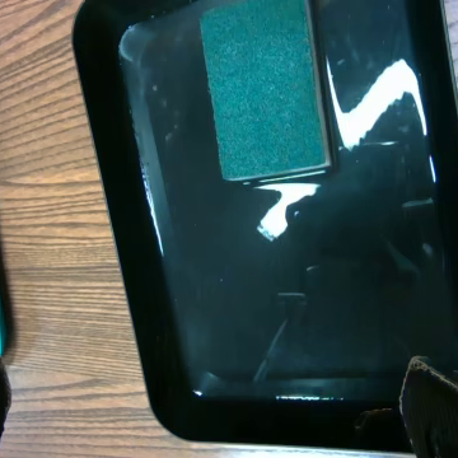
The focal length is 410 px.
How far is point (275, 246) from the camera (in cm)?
25.4
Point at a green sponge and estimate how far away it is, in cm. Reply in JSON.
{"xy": [256, 36], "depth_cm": 21.0}
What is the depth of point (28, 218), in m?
0.327
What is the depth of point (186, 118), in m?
0.263
